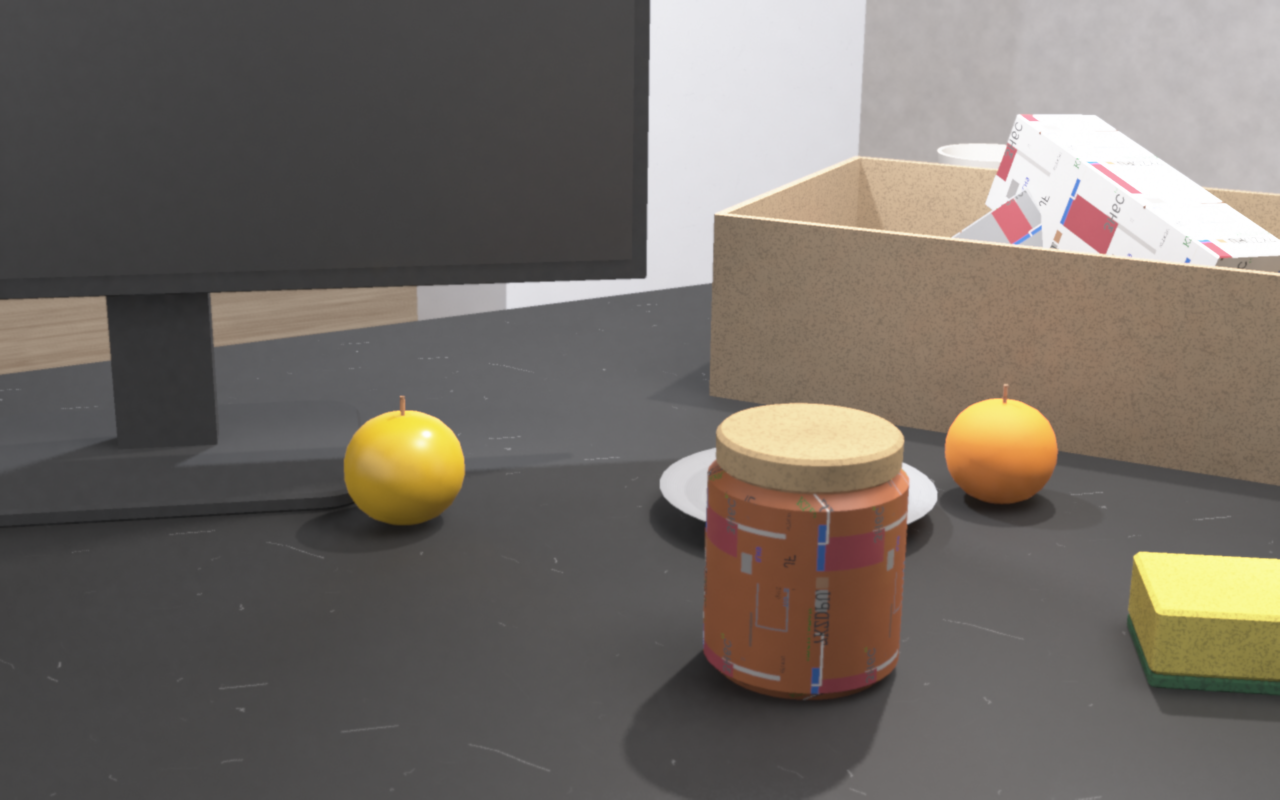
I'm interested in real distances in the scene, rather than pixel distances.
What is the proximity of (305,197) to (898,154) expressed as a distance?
3513 mm

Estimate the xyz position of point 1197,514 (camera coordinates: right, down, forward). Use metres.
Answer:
(0.300, 0.062, 0.930)

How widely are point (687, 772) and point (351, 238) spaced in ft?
1.374

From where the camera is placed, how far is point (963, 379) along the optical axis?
3.425 feet

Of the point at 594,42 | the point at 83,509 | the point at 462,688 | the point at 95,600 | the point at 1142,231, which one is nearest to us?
the point at 462,688

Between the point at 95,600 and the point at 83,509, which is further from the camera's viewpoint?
the point at 83,509

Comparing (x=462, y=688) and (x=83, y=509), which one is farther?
(x=83, y=509)

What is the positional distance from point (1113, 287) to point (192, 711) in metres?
0.569

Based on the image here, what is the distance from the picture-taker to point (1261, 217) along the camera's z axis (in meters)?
1.185

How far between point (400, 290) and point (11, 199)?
140.49 inches

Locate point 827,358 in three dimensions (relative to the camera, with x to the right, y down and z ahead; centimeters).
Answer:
(11.7, -2.6, 108.1)

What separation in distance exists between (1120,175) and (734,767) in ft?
1.855

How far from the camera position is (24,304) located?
4.284 meters

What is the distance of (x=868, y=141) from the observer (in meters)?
4.365

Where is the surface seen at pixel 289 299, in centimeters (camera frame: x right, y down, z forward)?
(-88.7, -25.4, 436.5)

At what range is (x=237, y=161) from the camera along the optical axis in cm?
93.5

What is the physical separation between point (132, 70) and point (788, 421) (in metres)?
0.418

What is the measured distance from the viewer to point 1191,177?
390.2 centimetres

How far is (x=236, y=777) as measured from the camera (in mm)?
652

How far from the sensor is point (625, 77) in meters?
0.962

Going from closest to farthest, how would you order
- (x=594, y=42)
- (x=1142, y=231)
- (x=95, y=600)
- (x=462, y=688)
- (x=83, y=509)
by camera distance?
(x=462, y=688)
(x=95, y=600)
(x=83, y=509)
(x=594, y=42)
(x=1142, y=231)

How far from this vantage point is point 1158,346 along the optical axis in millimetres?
985
